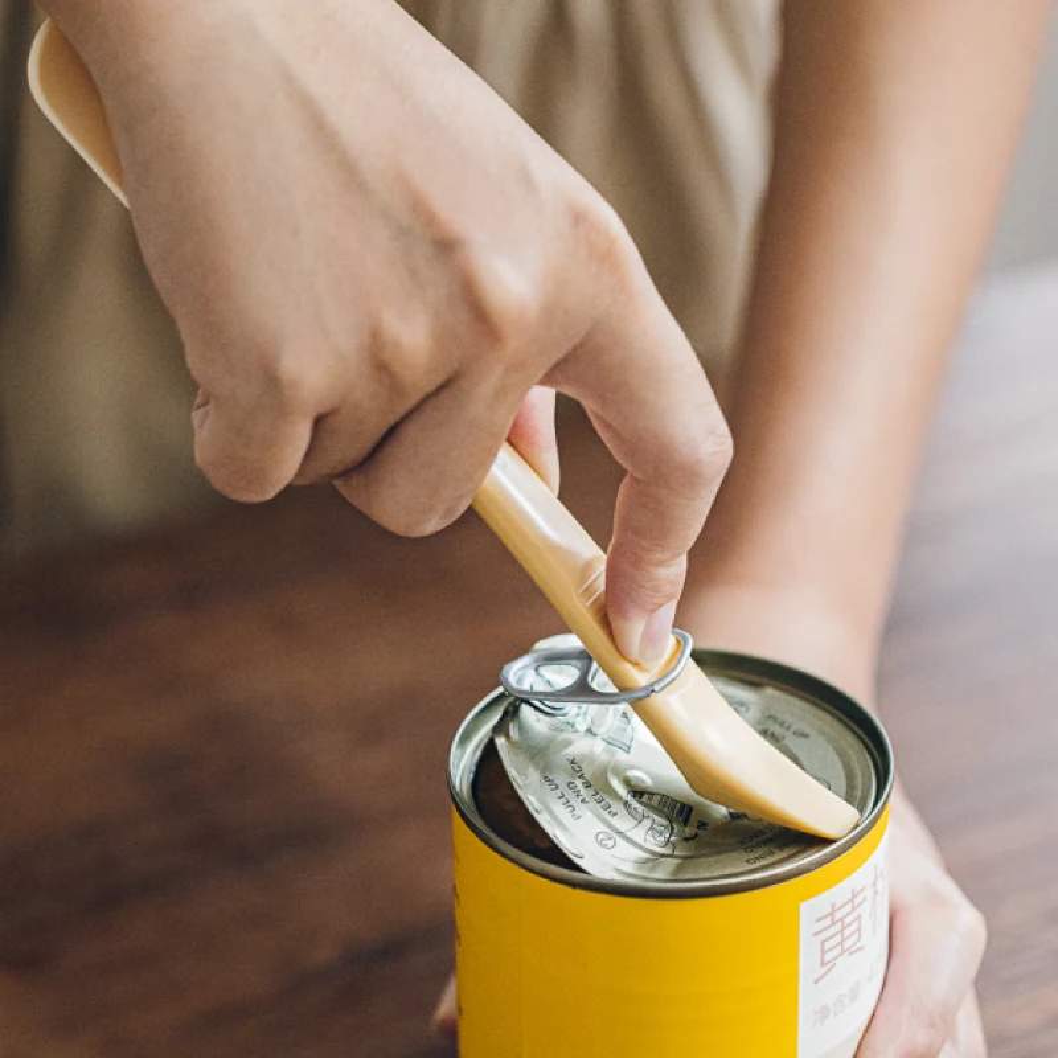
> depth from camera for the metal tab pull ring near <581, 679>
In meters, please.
0.366 meters.
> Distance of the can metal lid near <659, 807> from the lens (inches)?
14.5 inches.
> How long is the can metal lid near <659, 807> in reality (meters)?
0.074 meters.
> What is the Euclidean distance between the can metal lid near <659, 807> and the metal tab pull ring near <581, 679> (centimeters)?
2.6 centimeters.
